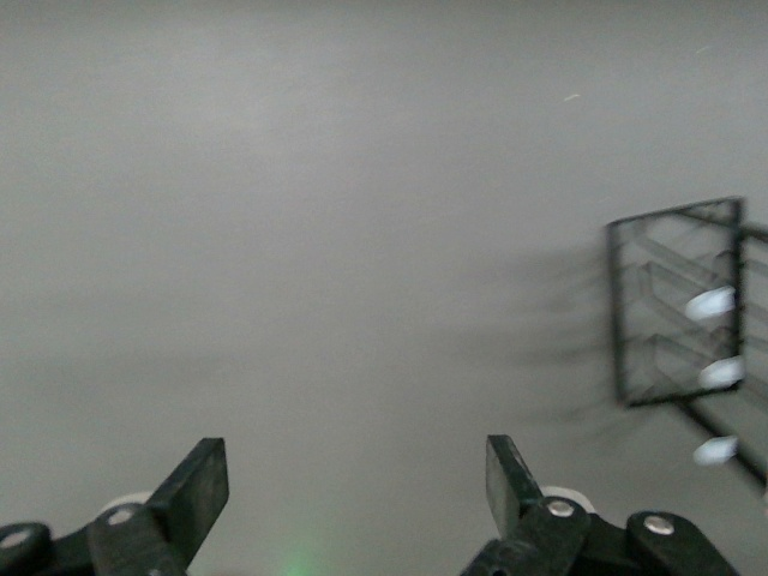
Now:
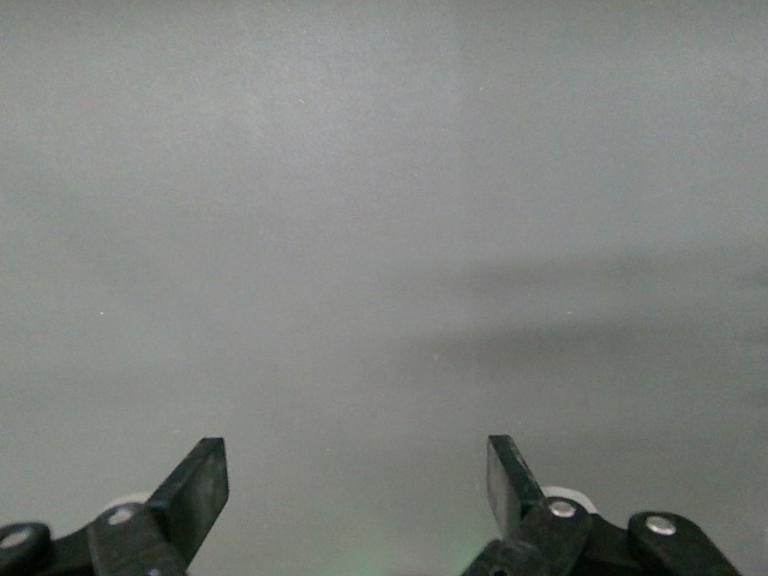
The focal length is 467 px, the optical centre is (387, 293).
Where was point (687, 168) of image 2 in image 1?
[432, 203]
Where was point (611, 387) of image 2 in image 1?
[385, 404]
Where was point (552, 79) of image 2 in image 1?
[299, 117]
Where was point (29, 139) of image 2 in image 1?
out of view
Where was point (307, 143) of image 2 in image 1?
[83, 170]
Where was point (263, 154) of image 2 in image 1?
[44, 179]
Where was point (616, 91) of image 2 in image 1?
[359, 130]
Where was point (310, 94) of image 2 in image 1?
[80, 125]
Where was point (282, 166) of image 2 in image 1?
[63, 190]
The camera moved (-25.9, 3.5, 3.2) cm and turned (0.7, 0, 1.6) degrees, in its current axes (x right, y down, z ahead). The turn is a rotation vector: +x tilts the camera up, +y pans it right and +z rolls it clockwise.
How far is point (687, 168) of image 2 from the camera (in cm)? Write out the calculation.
In image 1: (432, 203)
Lens distortion: small
Corrected for the turn = (432, 203) rotated by (-0.7, 0, -1.6) degrees = (429, 208)
Disparity in x = 429 − 687 = -258 px
Pixels from centre = 429 − 387 = 42 px
Depth = (focal length × move right − pixels from centre × move ahead) / disparity = (467 × (-25.9) − 42 × 3.2) / (-258) = (-12095.3 − 134.4) / (-258) = -12229.7 / (-258) = 47.4 cm
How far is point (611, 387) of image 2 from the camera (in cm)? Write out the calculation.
In image 1: (385, 404)
Lens distortion: small
Corrected for the turn = (385, 404) rotated by (-0.7, 0, -1.6) degrees = (388, 410)
Disparity in x = 388 − 611 = -223 px
Pixels from centre = 388 − 387 = 1 px
Depth = (focal length × move right − pixels from centre × move ahead) / disparity = (467 × (-25.9) − 1 × 3.2) / (-223) = (-12095.3 − 3.2) / (-223) = -12098.5 / (-223) = 54.3 cm
